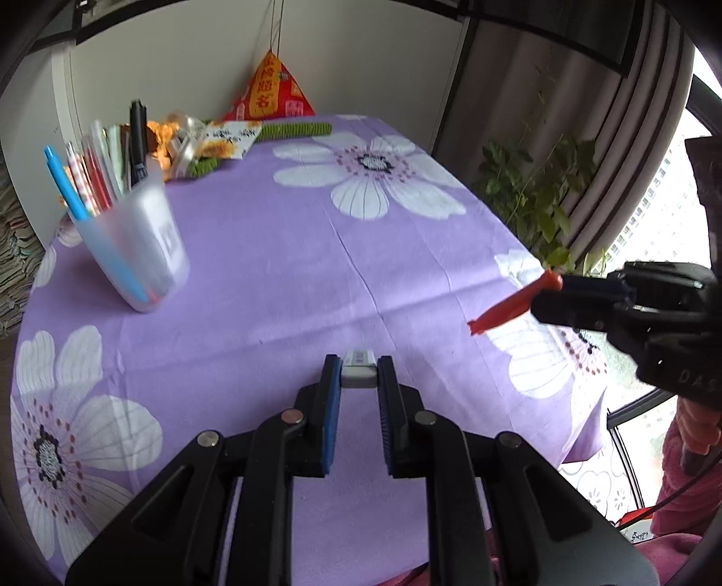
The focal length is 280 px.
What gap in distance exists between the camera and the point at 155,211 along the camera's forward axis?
0.134m

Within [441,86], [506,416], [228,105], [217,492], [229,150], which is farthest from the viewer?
[441,86]

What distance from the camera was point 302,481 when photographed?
0.401 ft

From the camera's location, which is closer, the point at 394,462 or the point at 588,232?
the point at 394,462

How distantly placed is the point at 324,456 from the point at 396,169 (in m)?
0.347

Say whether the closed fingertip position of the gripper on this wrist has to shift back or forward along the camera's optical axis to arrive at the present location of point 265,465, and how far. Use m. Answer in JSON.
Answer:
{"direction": "back", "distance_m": 0.073}

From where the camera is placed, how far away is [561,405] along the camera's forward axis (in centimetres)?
16.7

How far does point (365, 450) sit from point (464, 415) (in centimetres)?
6.7

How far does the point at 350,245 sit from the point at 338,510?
0.653 ft

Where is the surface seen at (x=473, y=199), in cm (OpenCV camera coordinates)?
(14.3, -12.3, 32.3)

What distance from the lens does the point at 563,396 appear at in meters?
0.172

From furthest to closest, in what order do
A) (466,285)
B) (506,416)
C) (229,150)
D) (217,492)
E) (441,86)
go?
(441,86) → (229,150) → (466,285) → (506,416) → (217,492)

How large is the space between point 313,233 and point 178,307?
0.425 feet

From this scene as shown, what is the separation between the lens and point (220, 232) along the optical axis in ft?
0.733

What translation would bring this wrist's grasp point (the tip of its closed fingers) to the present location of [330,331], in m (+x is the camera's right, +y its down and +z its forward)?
(-0.021, -0.010, 0.051)

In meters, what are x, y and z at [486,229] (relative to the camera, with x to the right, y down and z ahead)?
(0.141, -0.074, 0.287)

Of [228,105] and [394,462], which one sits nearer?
[394,462]

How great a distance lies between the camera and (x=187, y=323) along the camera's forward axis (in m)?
0.165

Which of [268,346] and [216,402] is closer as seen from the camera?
[216,402]

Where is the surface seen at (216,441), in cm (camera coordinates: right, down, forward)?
(-4.2, 4.2, 6.3)

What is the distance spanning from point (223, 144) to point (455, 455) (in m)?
0.377

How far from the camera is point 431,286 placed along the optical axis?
220 millimetres

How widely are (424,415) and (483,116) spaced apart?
0.903 metres

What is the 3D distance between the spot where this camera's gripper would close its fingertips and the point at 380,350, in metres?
0.050

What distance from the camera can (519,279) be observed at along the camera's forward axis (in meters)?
0.244

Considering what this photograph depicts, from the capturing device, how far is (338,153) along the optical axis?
34.2 cm

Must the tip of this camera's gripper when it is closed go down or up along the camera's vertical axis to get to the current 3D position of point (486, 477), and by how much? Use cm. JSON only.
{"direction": "down", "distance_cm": 1.9}
